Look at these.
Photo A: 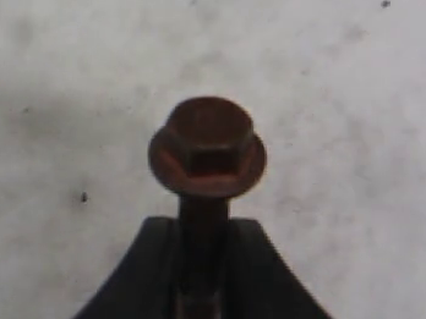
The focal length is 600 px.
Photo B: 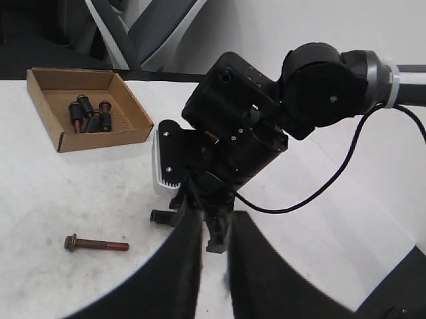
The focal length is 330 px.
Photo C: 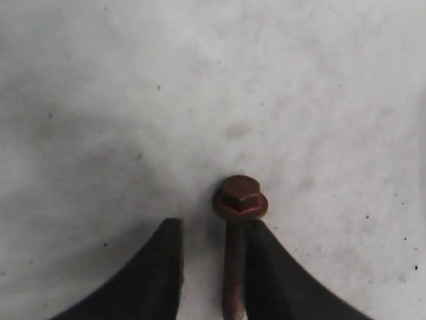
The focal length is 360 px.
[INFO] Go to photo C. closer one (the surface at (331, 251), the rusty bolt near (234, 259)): The rusty bolt near (234, 259)
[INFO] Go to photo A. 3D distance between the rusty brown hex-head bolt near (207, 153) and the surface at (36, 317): 13.2 cm
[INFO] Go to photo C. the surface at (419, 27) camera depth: 17.2 cm
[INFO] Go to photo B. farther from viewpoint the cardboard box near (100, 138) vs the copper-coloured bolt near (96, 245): The cardboard box
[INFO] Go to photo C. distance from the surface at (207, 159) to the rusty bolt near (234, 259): 4.4 cm
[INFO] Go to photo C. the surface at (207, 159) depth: 12.6 cm
